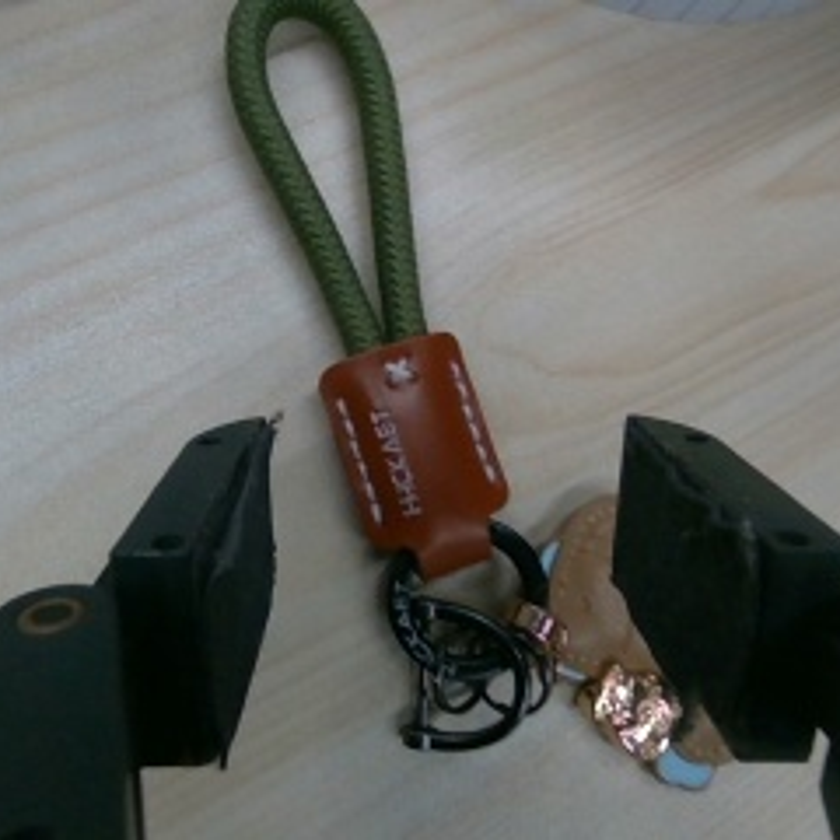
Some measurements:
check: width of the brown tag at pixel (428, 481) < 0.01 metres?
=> no
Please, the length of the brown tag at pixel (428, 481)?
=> About 0.039 metres, I think.
